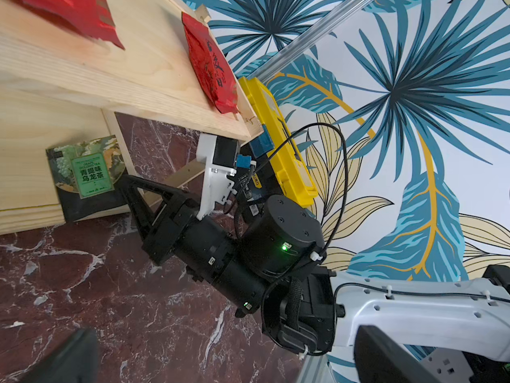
Is the target, the red tea bag located at 208,61, left or right of where the fingers are? -> It's left for the red tea bag located at 208,61.
Along the approach axis only, how far from the fingertips to the red tea bag located at 208,61? -> I'd say 23.1 centimeters.
On the wrist camera, does the arm need to shift up or down to be pointed dead at the red tea bag located at 208,61? -> Up in the wrist-cam view.
